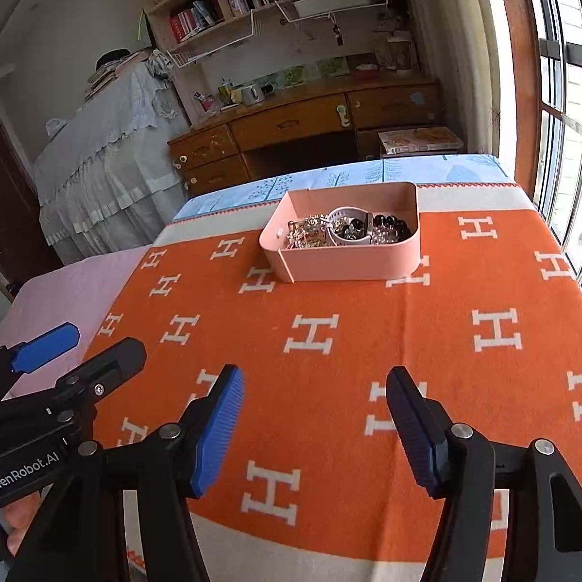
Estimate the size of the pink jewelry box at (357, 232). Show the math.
True size ≈ 19.9 cm
Edge pixels: (259, 237), (418, 229)
Size in pixels = √((418 - 259)² + (237 - 229)²) = 159 px
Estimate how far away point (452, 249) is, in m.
0.331
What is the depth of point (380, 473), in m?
0.198
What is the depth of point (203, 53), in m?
1.104
